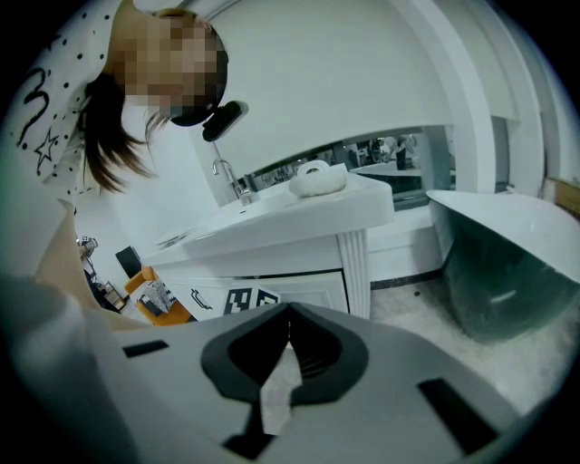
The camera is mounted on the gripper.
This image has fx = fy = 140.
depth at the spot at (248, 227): 205 millimeters.
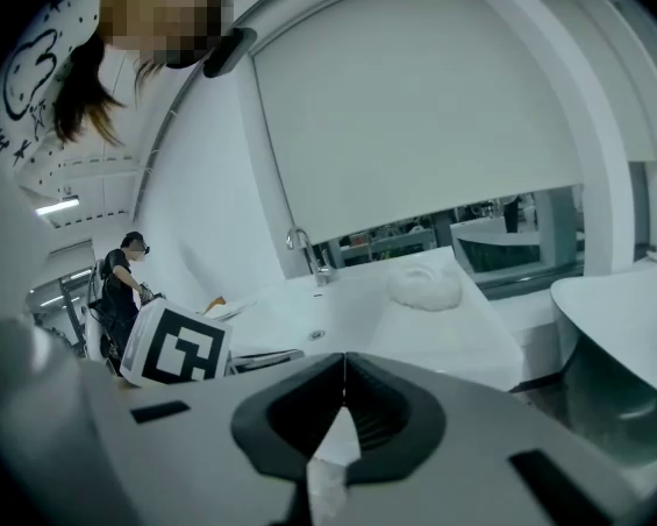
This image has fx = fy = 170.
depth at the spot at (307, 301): 677 millimeters.
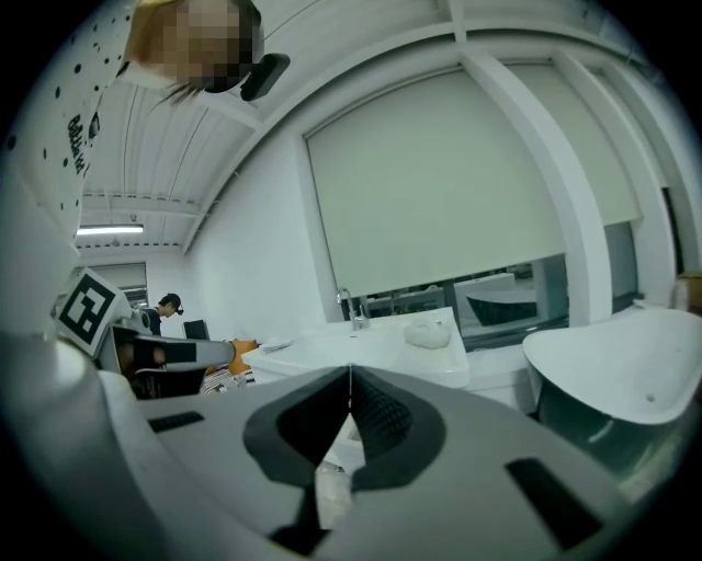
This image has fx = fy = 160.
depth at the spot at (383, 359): 538 millimeters.
